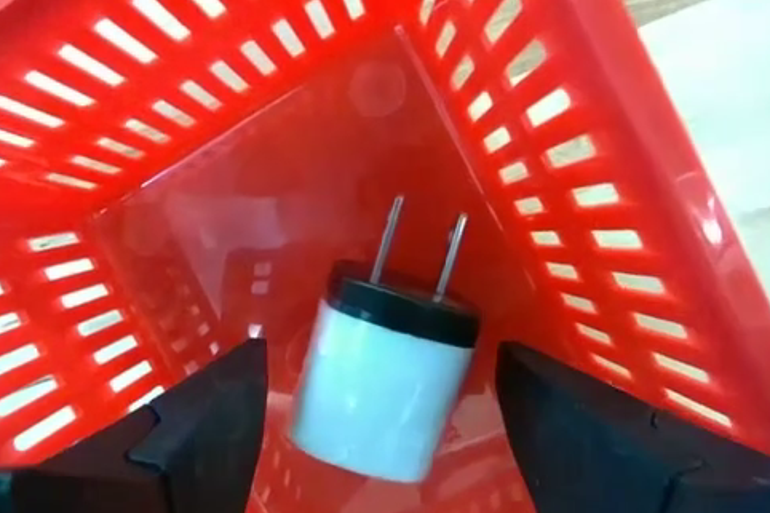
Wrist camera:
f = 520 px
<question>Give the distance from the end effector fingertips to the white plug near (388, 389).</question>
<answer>Approximately 1.2 cm.</answer>
